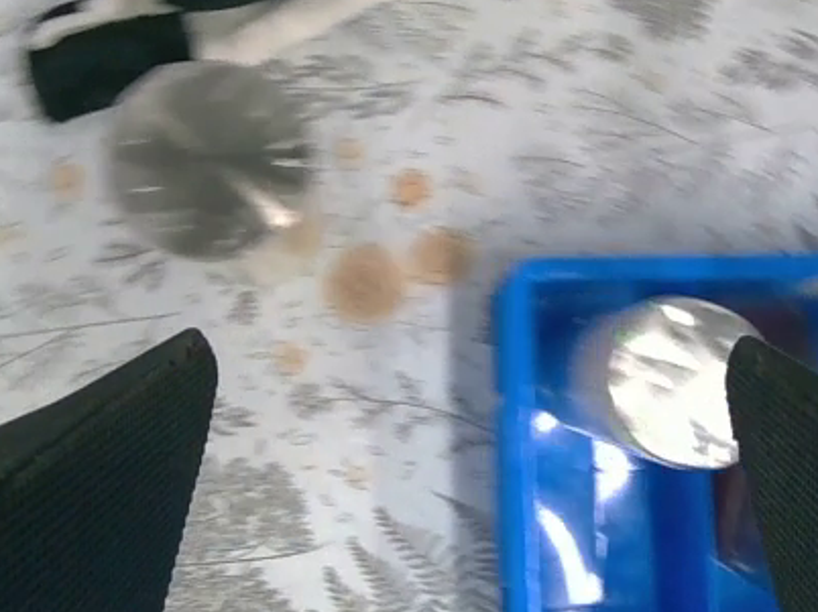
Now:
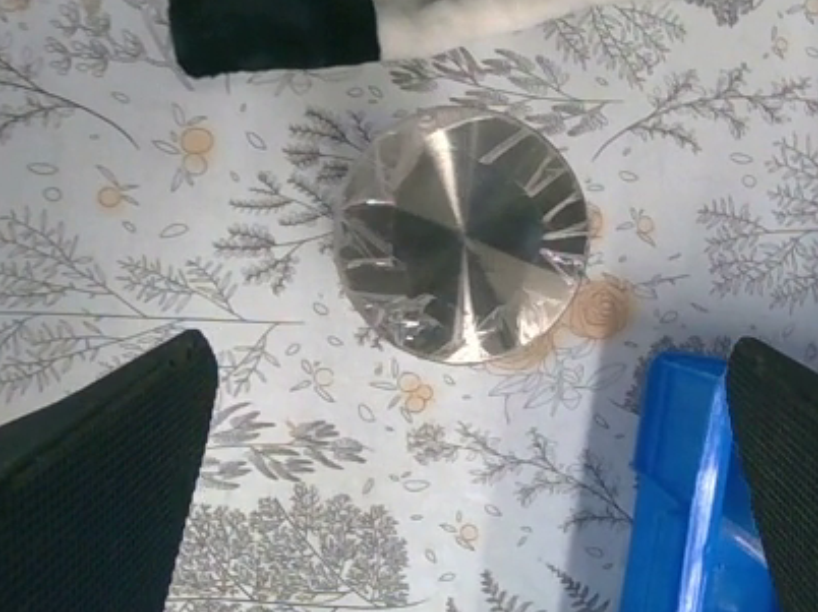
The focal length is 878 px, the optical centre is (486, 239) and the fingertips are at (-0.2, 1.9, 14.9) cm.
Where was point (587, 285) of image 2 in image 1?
[425, 239]
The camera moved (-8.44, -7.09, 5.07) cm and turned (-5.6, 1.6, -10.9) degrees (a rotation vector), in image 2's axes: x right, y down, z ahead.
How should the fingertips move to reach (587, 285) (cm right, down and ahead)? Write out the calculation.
Same point in image 1: (425, 239)
Lens distortion: small
Corrected for the turn = (425, 239) rotated by (5.6, -1.6, 10.9) degrees = (409, 139)
Parallax in x = 409 − 587 = -178 px
Pixels from centre = 409 − 486 = -77 px
Depth = (focal length × move right − pixels from centre × move ahead) ÷ parallax = (878 × (-8.44) − (-77) × 5.07) ÷ (-178) = (-7410.32 − (-390.39)) ÷ (-178) = -7019.93 ÷ (-178) = 39.4 cm
Right of the camera = (x − centre x) × depth ÷ focal length = (587 − 486) × 39.4 ÷ 878 = 4.5 cm
Down from the camera = (y − centre y) × depth ÷ focal length = (285 − 239) × 39.4 ÷ 878 = 2.1 cm
Offset = (right, down, depth) − fingertips = (4.5, 2.1, 39.4) − (-0.2, 1.9, 14.9) = (4.7, 0.2, 24.5) cm
Is that point where the fingertips would close? no
